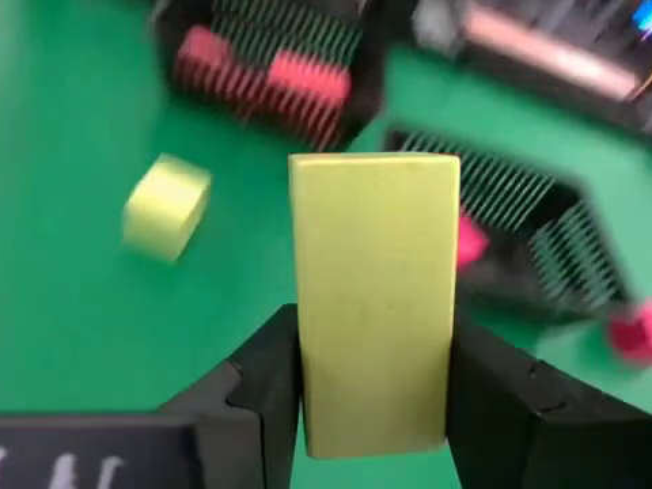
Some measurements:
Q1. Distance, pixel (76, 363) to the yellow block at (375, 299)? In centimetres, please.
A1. The vector from pixel (76, 363) to the yellow block at (375, 299) has a length of 15.5 cm.

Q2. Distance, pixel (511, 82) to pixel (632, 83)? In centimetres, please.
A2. The vector from pixel (511, 82) to pixel (632, 83) has a length of 22.2 cm.

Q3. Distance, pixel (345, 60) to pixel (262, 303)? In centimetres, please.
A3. The vector from pixel (345, 60) to pixel (262, 303) has a length of 21.9 cm.

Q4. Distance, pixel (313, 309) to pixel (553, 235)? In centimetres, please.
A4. The vector from pixel (313, 309) to pixel (553, 235) has a length of 27.1 cm.

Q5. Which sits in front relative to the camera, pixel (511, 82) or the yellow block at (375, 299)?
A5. Measured from the camera, the closer of pixel (511, 82) and the yellow block at (375, 299) is the yellow block at (375, 299).

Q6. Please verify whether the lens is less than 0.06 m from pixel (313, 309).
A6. nope

